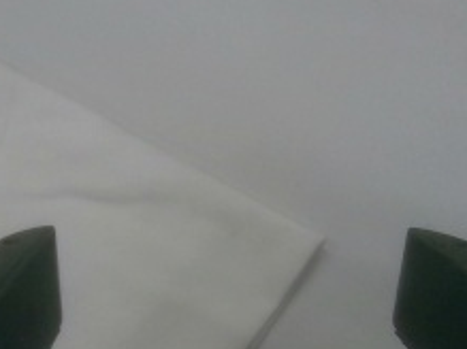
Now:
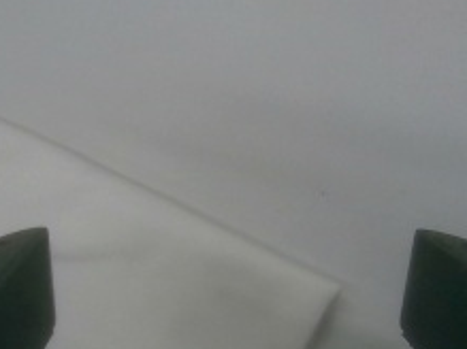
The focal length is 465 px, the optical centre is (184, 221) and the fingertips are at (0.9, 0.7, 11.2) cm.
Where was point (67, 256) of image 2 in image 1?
[92, 196]
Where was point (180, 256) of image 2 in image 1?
[190, 207]
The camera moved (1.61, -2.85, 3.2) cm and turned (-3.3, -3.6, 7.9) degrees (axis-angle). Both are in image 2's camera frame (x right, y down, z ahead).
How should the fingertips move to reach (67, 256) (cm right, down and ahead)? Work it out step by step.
Match in image 1: (92, 196)
Lens distortion: small
Corrected for the turn = (92, 196) rotated by (3.3, 3.6, -7.9) degrees = (117, 180)
Disparity in y = 180 - 256 = -76 px
Pixels from centre = 180 - 221 = -41 px
Depth = (focal length * move down - pixels from centre * move ahead) / disparity = (465 * (-2.85) - (-41) * 3.2) / (-76) = (-1325.25 - (-131.2)) / (-76) = -1194.05 / (-76) = 15.7 cm
Right of the camera = (x - centre x) * depth / focal length = (67 - 184) * 15.7 / 465 = -4.0 cm
Down from the camera = (y - centre y) * depth / focal length = (256 - 221) * 15.7 / 465 = 1.2 cm
From the fingertips = (right, down, depth) - fingertips = (-4.0, 1.2, 15.7) - (0.9, 0.7, 11.2) = (-4.9, 0.5, 4.5) cm
Between the fingers? no
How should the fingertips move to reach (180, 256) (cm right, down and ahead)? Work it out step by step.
Match in image 1: (190, 207)
Lens distortion: small
Corrected for the turn = (190, 207) rotated by (3.3, 3.6, -7.9) degrees = (215, 177)
Disparity in y = 177 - 256 = -79 px
Pixels from centre = 177 - 221 = -44 px
Depth = (focal length * move down - pixels from centre * move ahead) / disparity = (465 * (-2.85) - (-44) * 3.2) / (-79) = (-1325.25 - (-140.8)) / (-79) = -1184.45 / (-79) = 15.0 cm
Right of the camera = (x - centre x) * depth / focal length = (180 - 184) * 15.0 / 465 = -0.1 cm
Down from the camera = (y - centre y) * depth / focal length = (256 - 221) * 15.0 / 465 = 1.1 cm
From the fingertips = (right, down, depth) - fingertips = (-0.1, 1.1, 15.0) - (0.9, 0.7, 11.2) = (-1.0, 0.4, 3.8) cm
Between the fingers? no
